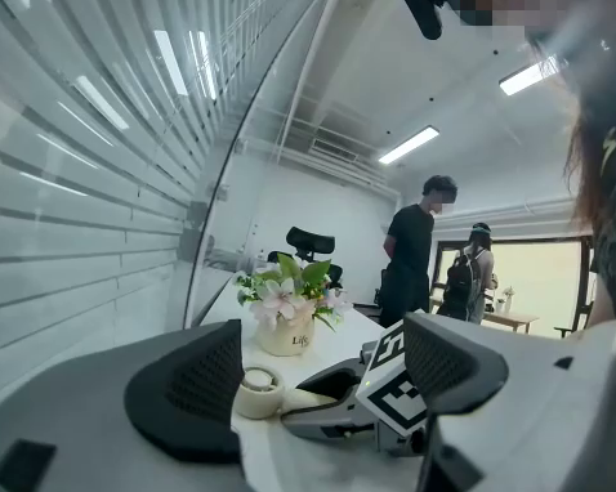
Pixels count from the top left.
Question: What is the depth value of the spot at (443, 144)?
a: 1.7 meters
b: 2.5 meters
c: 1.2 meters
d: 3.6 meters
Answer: b

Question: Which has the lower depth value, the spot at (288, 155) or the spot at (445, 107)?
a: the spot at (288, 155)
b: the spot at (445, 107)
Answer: b

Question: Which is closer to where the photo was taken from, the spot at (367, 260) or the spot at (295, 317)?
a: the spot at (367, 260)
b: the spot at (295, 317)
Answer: b

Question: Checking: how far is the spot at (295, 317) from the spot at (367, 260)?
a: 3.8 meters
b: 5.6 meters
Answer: a

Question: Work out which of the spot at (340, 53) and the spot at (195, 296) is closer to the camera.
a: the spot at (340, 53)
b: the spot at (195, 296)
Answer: b

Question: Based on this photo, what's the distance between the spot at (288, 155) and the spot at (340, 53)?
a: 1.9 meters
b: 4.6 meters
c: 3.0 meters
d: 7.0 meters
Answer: a

